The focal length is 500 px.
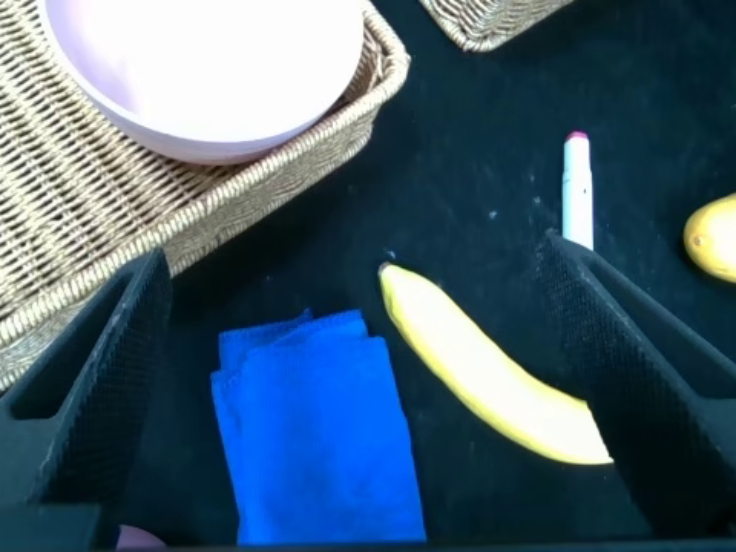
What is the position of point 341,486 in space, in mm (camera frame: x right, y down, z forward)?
(-13, 99, 233)

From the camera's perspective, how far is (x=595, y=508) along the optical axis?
0.981 ft

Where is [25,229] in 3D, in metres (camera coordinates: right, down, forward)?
(-0.180, -0.025, 0.241)

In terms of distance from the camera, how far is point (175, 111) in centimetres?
26.6

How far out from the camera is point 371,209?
310mm

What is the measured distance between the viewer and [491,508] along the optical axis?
0.282 metres

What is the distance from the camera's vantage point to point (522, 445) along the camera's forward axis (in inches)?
11.68

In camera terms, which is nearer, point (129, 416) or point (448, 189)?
point (129, 416)

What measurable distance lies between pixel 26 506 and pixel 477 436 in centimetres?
26.5

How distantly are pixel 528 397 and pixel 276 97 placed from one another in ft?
0.707

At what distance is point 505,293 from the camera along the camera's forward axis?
0.320 meters

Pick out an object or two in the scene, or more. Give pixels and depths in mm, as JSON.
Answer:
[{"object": "banana", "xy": [491, 368], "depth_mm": 277}, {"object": "towel", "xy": [315, 430], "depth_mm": 231}]

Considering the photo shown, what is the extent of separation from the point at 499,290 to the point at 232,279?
16.4 cm

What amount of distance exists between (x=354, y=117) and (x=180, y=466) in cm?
19.8

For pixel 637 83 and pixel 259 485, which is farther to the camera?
pixel 637 83

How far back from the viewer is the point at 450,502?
0.277 m

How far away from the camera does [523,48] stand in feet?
1.246

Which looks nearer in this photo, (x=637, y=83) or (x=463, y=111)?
(x=463, y=111)
